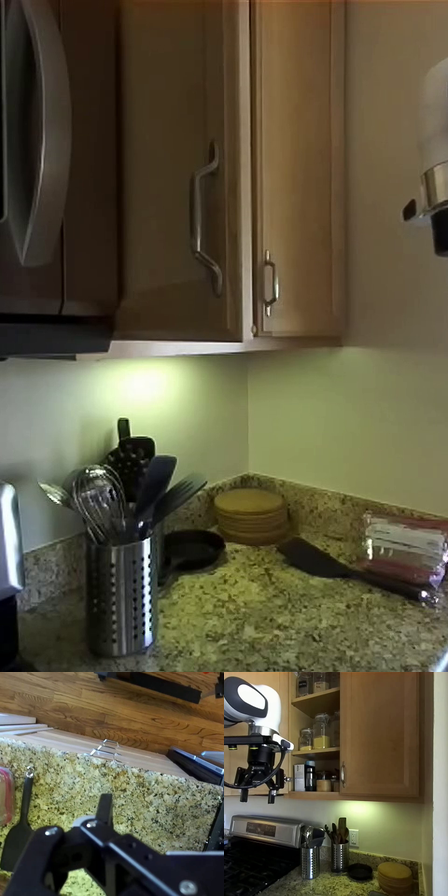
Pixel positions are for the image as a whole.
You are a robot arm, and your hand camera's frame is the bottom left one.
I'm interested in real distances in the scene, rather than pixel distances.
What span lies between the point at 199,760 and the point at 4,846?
2.690 feet

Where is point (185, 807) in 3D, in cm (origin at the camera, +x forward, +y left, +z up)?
(71.2, -23.4, -7.4)

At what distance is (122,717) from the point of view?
1639 millimetres

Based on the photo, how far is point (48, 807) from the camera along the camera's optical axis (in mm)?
729

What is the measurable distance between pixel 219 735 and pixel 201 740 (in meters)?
0.137

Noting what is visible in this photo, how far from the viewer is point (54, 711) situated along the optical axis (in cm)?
166.4

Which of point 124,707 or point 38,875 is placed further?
point 124,707

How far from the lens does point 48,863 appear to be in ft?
0.296

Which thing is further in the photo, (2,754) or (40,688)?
(40,688)

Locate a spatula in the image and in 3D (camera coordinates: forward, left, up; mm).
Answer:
(15, 843), at (754, 303, -188)

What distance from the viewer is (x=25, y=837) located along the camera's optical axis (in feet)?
2.453

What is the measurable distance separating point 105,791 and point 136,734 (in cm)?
105.2

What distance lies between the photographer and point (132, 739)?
1676 mm

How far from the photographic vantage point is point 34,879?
0.272 ft

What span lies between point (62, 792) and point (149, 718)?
3.686ft

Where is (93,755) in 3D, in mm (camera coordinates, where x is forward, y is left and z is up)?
(749, 60, 94)

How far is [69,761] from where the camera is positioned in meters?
0.686

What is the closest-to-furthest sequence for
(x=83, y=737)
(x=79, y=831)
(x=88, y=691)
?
(x=79, y=831)
(x=83, y=737)
(x=88, y=691)
